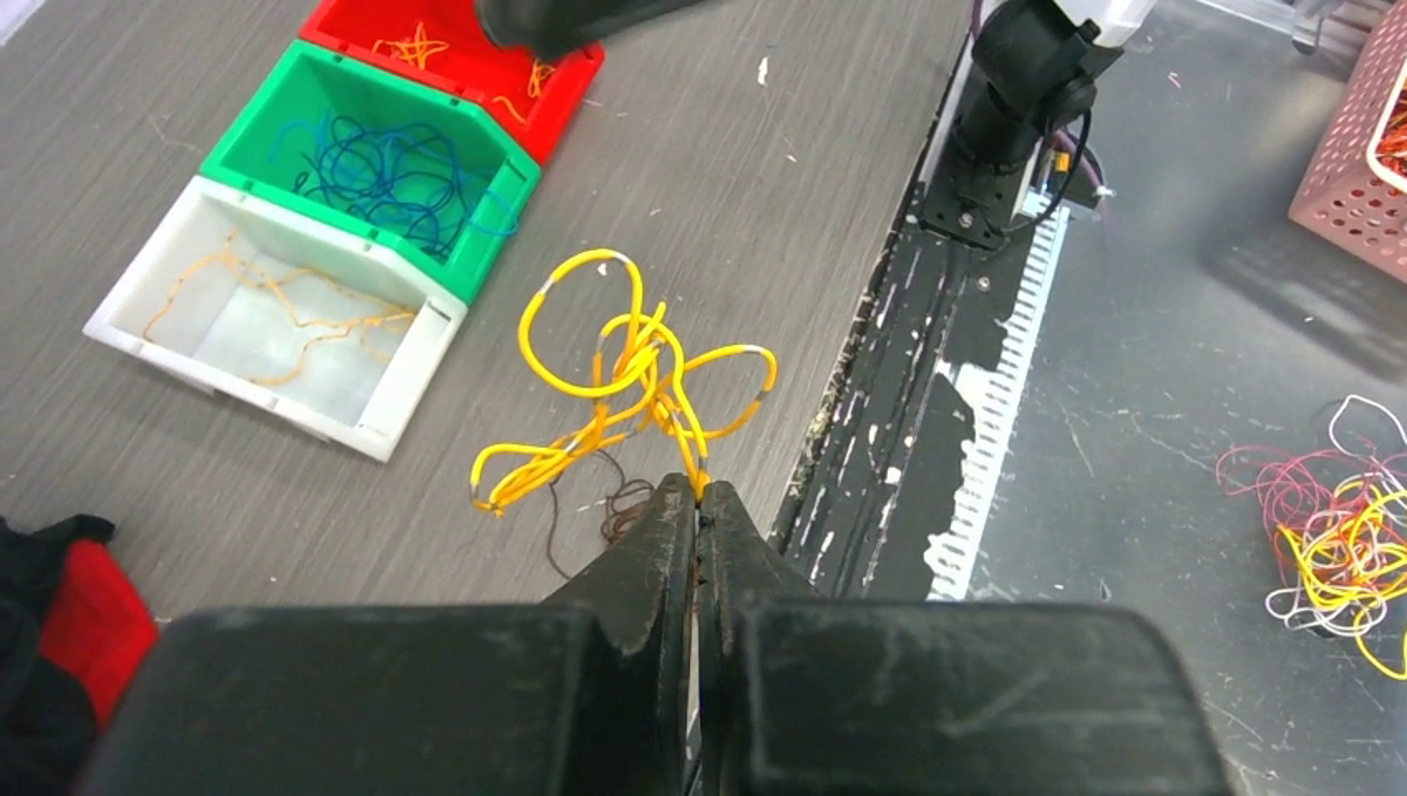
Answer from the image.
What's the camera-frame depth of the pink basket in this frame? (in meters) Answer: 0.562 m
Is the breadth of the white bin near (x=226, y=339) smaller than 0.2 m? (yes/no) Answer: Yes
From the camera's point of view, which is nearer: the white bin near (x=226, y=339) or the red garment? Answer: The red garment
